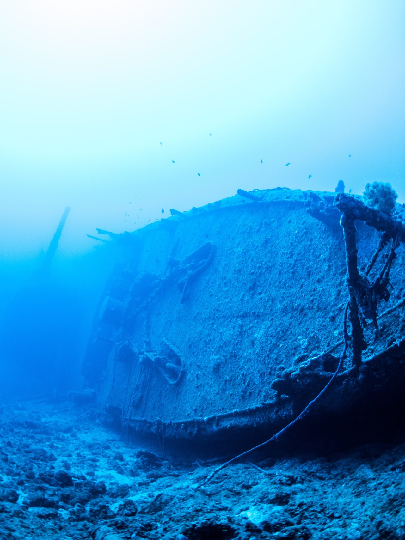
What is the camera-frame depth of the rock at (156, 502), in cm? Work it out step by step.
Edges: (142, 512), (172, 496)
Actual span across the view ≈ 37.2 cm
Span in the image = √((172 − 142)² + (512 − 496)²) = 34 px
Focal length ≈ 310 px
Distance from the camera = focal length × actual span / span in the image = 310 × 37.2 / 34 = 339.2 cm
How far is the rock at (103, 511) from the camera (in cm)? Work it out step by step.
Edges: (88, 512), (114, 512)
Actual span across the view ≈ 30.2 cm
Span in the image = 114 − 88 = 26 px
Distance from the camera = focal length × actual span / span in the image = 310 × 30.2 / 26 = 360.1 cm
